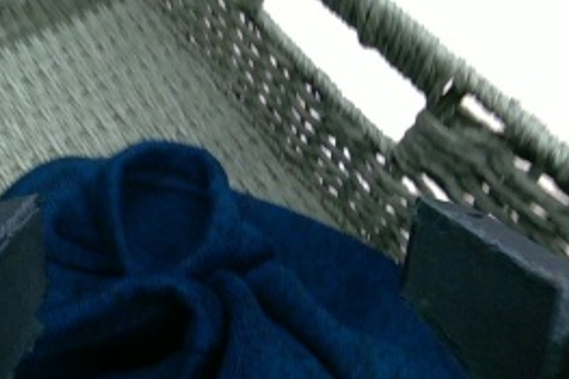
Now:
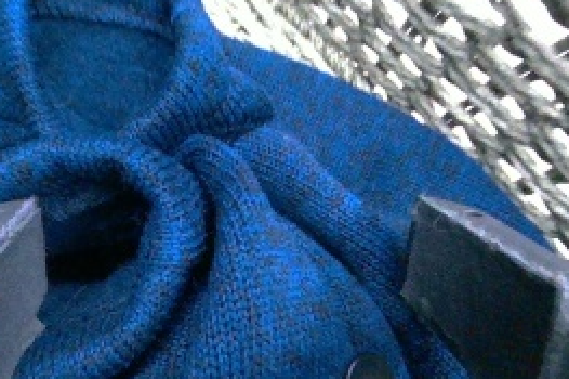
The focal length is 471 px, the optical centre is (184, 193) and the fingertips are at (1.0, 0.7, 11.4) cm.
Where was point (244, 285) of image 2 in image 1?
[242, 365]
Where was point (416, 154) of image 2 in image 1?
[385, 282]
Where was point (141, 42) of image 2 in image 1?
[188, 199]
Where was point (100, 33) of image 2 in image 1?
[161, 194]
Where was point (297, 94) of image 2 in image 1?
[297, 237]
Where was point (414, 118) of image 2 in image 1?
[383, 254]
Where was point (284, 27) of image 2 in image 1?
[293, 183]
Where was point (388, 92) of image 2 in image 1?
[369, 234]
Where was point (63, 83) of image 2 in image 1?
[136, 228]
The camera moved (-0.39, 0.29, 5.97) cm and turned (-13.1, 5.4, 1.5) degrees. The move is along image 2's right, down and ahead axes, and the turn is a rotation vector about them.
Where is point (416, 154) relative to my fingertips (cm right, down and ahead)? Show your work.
Match in image 1: (385, 282)
Lens distortion: small
Without the rotation = (385, 282) rotated by (13.1, -5.4, -1.5) degrees = (332, 168)
Disparity in x = 332 − 416 = -84 px
Pixels from centre = 332 − 184 = 148 px
Depth = (focal length × move right − pixels from centre × move ahead) / disparity = (471 × (-0.39) − 148 × 5.97) / (-84) = (-183.69 − 883.56) / (-84) = -1067.25 / (-84) = 12.7 cm
Right of the camera = (x − centre x) × depth / focal length = (416 − 184) × 12.7 / 471 = 6.3 cm
Down from the camera = (y − centre y) × depth / focal length = (154 − 193) × 12.7 / 471 = -1.1 cm
From the fingertips = (right, down, depth) − fingertips = (6.3, -1.1, 12.7) − (1.0, 0.7, 11.4) = (5.3, -1.8, 1.3) cm
Between the fingers? no
